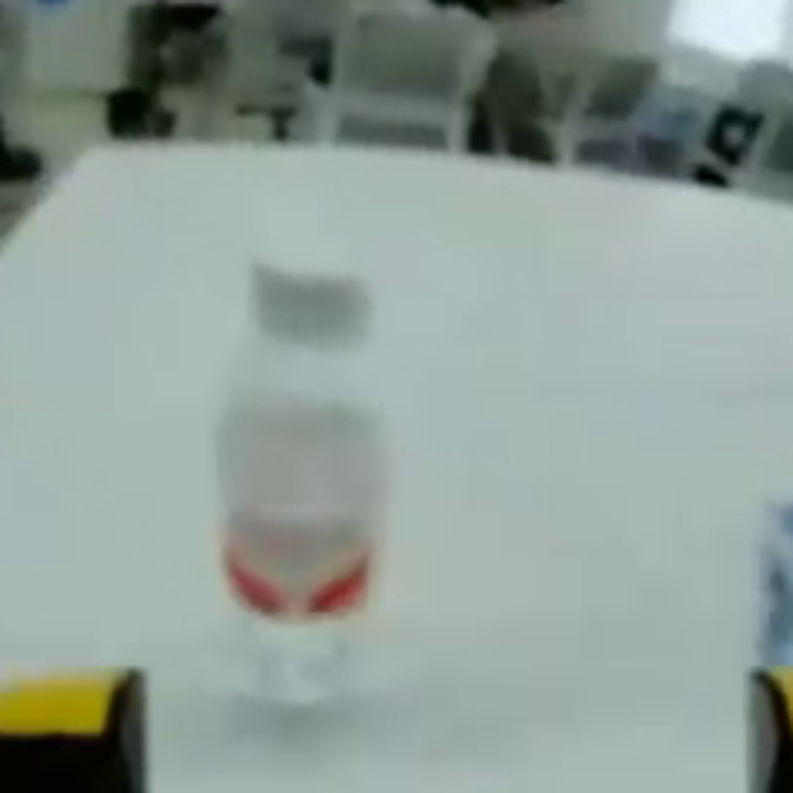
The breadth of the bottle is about 46mm.
